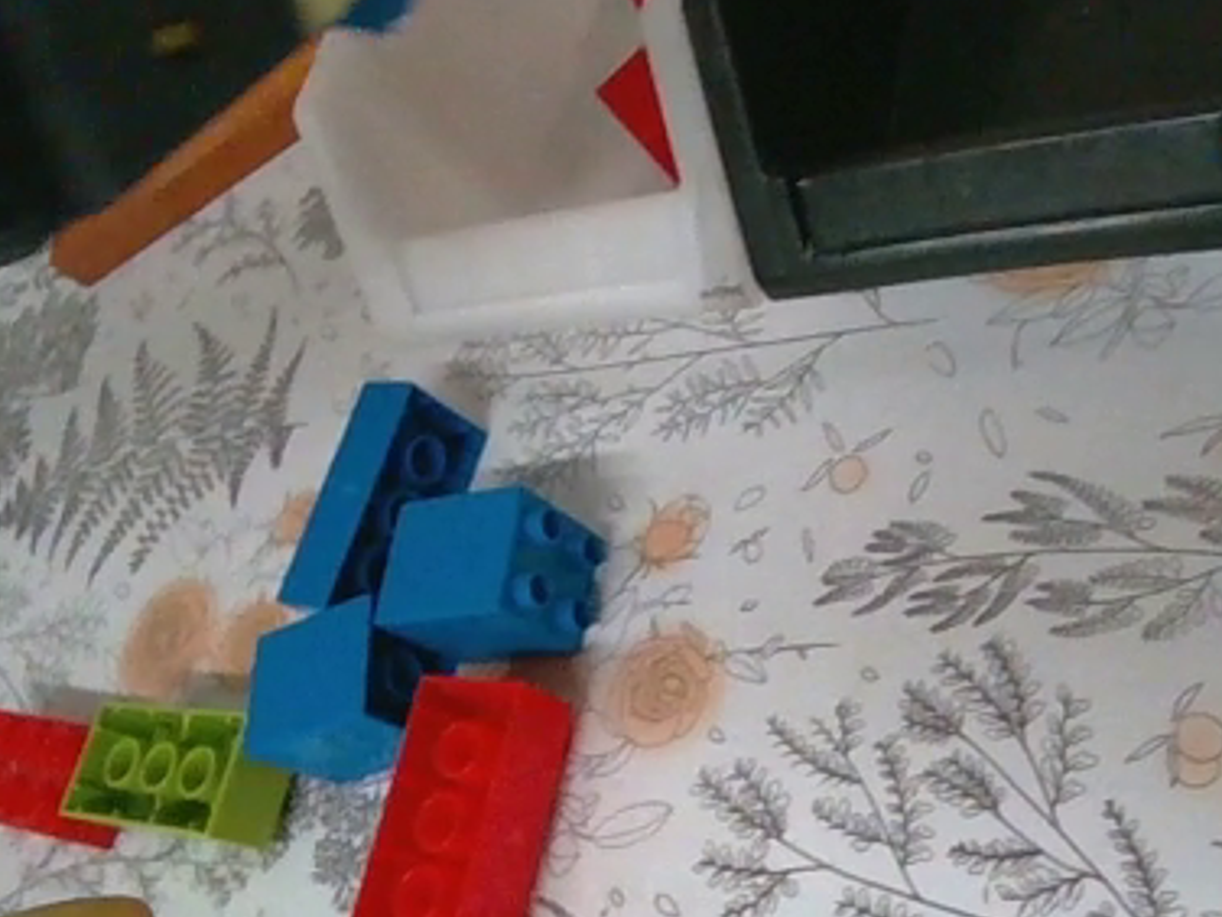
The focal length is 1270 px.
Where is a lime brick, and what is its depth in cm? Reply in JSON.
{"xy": [177, 769], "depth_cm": 32.8}
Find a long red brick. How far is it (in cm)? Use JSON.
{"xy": [459, 827], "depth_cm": 27.3}
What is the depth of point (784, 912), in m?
0.25
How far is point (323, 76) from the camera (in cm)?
32.8
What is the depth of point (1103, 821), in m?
0.23
